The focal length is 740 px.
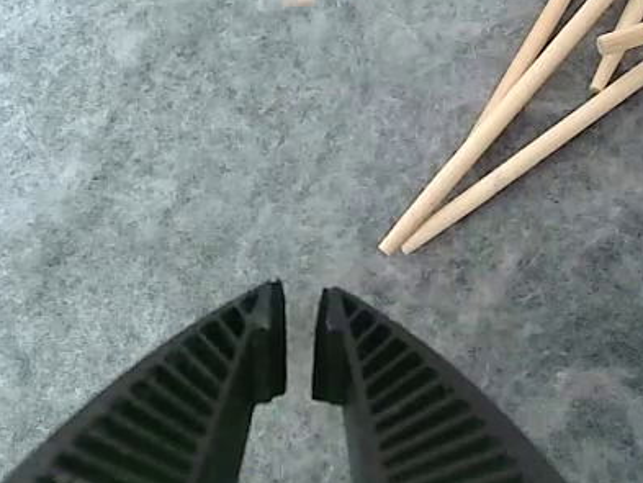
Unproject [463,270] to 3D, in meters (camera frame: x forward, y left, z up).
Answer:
(0.213, -0.041, -0.008)

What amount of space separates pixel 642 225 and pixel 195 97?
148 millimetres

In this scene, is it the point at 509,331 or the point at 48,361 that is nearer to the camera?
the point at 509,331

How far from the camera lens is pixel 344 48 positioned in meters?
0.241

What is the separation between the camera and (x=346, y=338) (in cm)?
12.3

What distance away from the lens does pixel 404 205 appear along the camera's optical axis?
22.2 centimetres

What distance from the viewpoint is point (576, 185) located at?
210 millimetres

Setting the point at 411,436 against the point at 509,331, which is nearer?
the point at 411,436

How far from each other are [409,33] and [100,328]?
0.138 metres

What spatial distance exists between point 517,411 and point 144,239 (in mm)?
127

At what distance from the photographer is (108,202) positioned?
0.251 m

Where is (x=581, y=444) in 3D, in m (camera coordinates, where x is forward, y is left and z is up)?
(0.194, -0.067, -0.052)

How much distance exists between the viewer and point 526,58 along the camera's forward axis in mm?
221

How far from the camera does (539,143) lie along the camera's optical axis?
21.2cm

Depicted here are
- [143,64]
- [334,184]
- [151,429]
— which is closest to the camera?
[151,429]

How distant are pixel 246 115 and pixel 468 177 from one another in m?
0.077

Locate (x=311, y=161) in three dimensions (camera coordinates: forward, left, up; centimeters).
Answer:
(23.4, 0.3, 2.6)

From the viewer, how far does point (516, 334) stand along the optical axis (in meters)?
0.204

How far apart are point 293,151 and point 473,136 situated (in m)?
0.058

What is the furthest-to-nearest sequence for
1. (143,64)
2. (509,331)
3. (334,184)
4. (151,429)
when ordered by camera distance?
(143,64) > (334,184) > (509,331) > (151,429)

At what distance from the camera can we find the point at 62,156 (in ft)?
0.855

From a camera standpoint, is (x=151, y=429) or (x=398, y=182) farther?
(x=398, y=182)

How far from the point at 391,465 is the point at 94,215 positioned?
0.182 m
